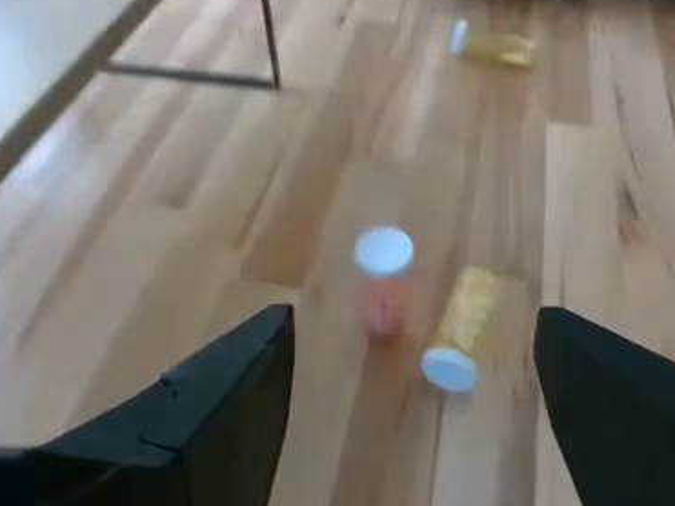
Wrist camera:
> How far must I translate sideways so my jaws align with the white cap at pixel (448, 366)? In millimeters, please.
25 mm right
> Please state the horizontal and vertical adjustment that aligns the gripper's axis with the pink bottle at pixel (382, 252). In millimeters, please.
6 mm left, 45 mm down
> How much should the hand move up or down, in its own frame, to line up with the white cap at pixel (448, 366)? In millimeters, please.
98 mm down
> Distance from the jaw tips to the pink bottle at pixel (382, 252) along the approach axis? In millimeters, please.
152 mm
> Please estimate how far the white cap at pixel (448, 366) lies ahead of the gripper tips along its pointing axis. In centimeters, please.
14.2 cm
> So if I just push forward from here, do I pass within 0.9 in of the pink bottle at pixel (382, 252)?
no
